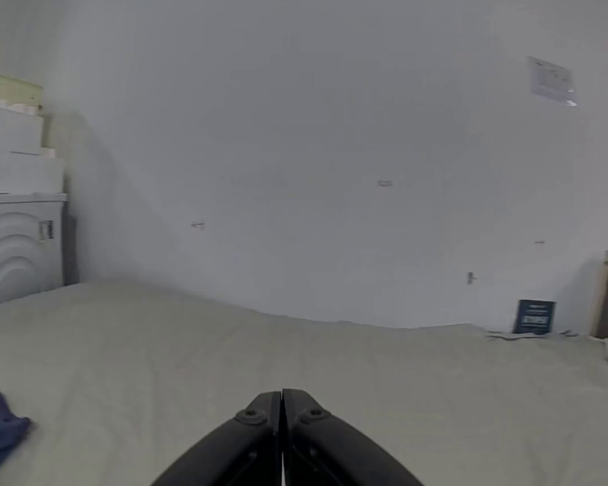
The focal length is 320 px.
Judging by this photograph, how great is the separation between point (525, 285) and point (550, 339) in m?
0.219

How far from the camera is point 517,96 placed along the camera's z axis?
3.150 feet

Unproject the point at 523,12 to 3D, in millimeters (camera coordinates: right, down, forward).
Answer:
(915, -952, 914)

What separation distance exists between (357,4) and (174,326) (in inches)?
49.80

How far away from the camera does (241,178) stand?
3.617 ft

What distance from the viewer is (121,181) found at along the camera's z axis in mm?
1162

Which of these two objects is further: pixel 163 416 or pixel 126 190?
pixel 126 190

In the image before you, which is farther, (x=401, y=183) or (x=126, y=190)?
(x=126, y=190)

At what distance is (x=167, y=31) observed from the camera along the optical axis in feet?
3.581

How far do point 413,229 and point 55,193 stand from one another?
1405 mm

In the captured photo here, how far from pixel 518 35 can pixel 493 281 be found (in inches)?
38.56

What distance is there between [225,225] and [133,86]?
2.387 feet

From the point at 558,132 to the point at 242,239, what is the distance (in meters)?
1.266

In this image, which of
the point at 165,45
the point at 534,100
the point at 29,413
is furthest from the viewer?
the point at 165,45

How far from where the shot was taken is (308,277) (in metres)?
1.098

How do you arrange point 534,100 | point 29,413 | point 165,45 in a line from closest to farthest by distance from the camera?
point 29,413 → point 534,100 → point 165,45

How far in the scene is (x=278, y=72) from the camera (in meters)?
1.058

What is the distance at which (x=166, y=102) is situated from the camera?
3.659 feet

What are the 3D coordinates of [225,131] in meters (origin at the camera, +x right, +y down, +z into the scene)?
(-0.279, -0.400, 1.096)

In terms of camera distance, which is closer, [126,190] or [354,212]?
[354,212]

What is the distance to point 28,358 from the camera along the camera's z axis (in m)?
0.471

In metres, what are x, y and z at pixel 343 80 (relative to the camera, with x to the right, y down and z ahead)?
(0.139, -0.564, 1.035)

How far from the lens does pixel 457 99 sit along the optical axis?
3.257ft
